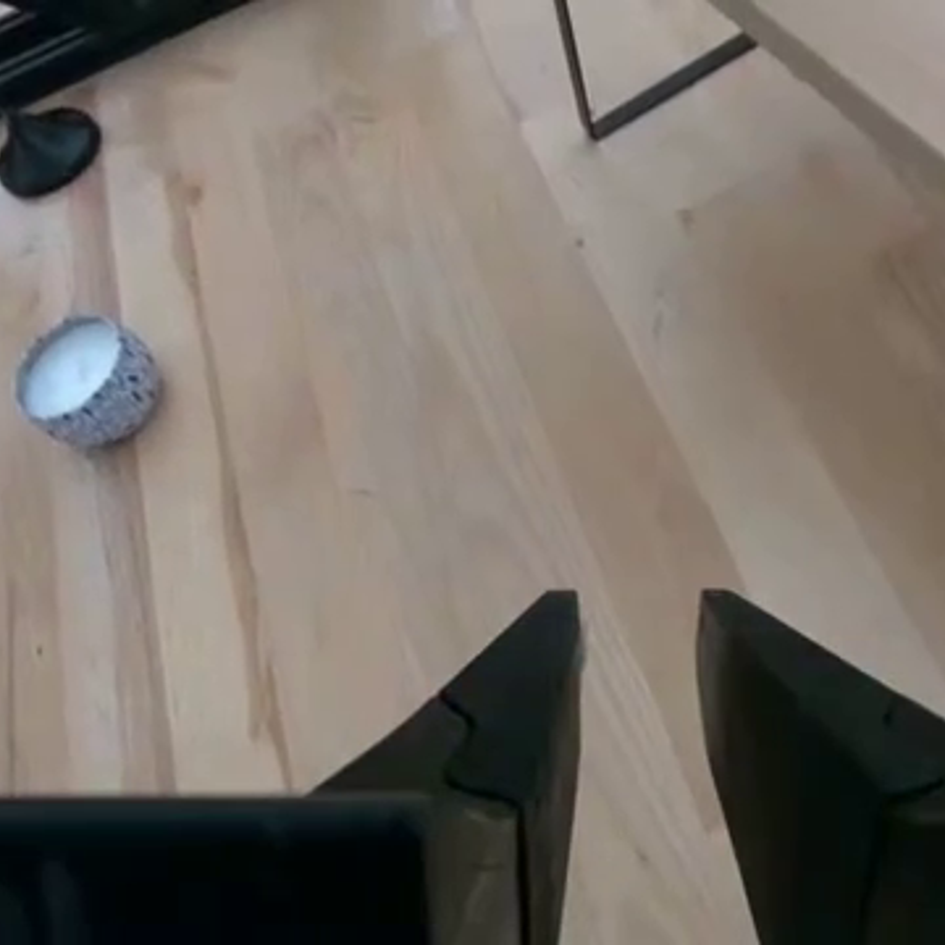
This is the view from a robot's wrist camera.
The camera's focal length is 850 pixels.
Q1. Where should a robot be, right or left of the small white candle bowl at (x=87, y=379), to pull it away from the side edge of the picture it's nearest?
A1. right

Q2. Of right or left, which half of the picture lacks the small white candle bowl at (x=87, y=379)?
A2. right

